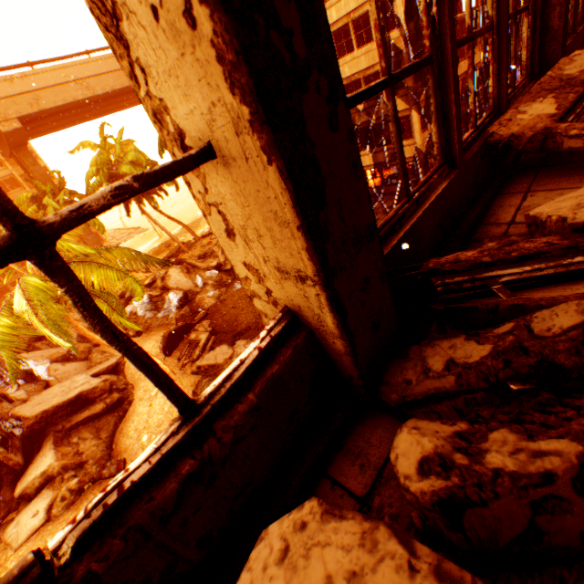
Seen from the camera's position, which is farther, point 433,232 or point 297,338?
point 433,232

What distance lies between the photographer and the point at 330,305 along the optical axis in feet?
3.60

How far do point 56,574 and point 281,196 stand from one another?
125 cm

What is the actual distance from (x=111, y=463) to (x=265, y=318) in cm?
1270

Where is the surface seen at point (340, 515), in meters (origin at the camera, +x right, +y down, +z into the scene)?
(0.12, 0.57, 0.74)

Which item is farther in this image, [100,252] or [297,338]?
[100,252]

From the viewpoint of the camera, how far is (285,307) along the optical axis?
133 cm

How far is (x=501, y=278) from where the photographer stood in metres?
1.42

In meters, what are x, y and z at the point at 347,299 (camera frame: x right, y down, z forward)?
(0.22, 0.03, 1.15)

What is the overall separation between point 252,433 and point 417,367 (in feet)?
2.39

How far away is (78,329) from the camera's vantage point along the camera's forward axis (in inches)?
396

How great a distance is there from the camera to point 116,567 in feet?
2.76

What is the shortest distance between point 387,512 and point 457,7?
41.0 metres

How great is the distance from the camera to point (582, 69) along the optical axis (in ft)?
9.28

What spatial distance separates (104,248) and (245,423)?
11485 millimetres

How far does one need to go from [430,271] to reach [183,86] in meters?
1.32

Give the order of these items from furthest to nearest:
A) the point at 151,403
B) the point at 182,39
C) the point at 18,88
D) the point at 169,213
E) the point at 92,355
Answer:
the point at 169,213, the point at 18,88, the point at 92,355, the point at 151,403, the point at 182,39

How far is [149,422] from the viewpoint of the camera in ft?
40.3

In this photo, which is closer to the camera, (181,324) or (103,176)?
(181,324)

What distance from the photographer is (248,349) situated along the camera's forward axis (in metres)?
1.21

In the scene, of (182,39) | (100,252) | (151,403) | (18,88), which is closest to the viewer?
(182,39)

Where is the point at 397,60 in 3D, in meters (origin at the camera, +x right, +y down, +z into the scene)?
(6.38, -14.01, 17.69)

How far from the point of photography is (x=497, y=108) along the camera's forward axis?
9.78 ft
